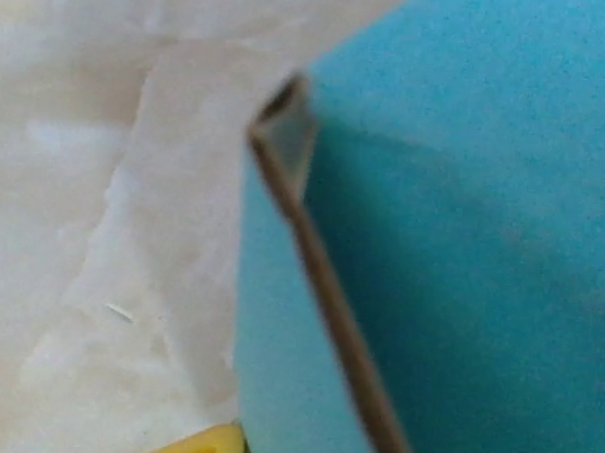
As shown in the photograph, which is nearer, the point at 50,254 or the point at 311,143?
the point at 50,254

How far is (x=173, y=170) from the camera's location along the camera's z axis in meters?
0.163

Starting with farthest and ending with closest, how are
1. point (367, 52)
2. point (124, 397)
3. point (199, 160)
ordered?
1. point (367, 52)
2. point (199, 160)
3. point (124, 397)

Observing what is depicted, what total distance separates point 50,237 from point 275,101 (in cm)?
7.2

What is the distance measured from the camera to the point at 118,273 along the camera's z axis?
151mm

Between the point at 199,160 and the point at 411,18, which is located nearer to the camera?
the point at 199,160

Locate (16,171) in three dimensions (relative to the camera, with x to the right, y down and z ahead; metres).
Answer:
(-0.072, -0.014, 0.154)

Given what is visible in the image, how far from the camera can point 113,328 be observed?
14.6 cm

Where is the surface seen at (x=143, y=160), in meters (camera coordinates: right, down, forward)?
(-0.042, -0.017, 0.162)

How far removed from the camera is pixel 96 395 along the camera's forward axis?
0.459ft

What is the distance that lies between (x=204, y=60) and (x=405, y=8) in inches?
2.74

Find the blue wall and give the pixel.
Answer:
[541,322]

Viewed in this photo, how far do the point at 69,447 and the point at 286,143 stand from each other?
9.5cm

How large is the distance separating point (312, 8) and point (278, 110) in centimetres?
3.9

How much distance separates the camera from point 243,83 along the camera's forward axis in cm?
17.7

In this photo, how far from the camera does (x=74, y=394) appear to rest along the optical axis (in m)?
0.139

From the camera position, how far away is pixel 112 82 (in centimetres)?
16.8

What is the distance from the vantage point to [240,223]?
0.159 metres
